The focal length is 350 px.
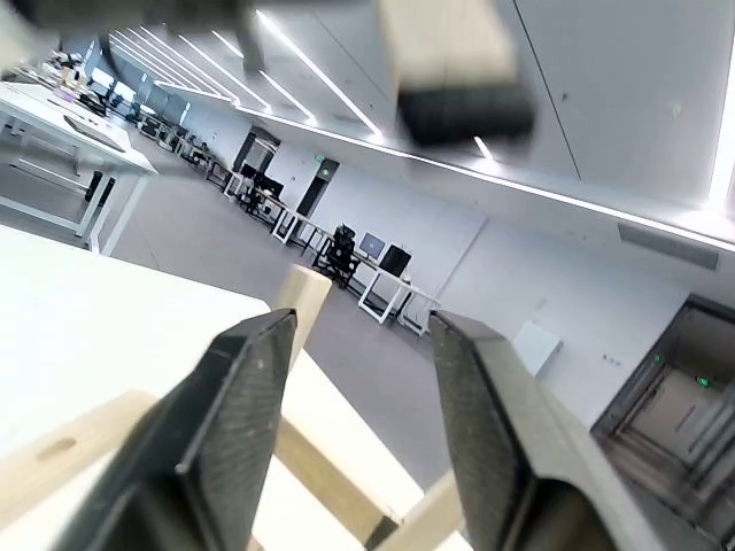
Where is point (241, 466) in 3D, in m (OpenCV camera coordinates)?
(-0.025, 0.035, 0.070)

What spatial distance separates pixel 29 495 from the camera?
16.4 cm

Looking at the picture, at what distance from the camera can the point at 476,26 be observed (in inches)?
4.74

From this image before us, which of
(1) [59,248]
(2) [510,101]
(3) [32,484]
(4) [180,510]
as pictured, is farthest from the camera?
(1) [59,248]

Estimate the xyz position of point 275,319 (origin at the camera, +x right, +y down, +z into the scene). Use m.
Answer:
(-0.024, 0.007, 0.091)

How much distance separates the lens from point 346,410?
2.030 ft

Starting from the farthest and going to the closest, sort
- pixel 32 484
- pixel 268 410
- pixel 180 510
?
pixel 32 484, pixel 268 410, pixel 180 510

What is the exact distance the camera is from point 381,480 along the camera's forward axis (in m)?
0.49

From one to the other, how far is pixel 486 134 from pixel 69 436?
27.2 centimetres

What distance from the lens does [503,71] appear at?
0.12 m

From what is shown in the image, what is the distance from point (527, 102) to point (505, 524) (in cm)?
12.6

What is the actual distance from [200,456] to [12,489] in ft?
0.60

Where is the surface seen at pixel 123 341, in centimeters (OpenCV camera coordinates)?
(-30.8, 6.2, 44.0)

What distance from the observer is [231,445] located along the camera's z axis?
0.07 meters

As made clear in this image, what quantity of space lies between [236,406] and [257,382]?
1.0cm

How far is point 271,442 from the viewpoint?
8.7cm

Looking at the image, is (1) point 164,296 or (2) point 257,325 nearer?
(2) point 257,325

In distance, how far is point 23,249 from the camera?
0.49 meters

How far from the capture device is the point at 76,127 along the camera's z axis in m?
1.68

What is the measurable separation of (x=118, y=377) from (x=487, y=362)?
17.21 inches

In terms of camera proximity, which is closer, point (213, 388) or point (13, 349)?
point (213, 388)

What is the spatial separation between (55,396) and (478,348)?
40.2 centimetres
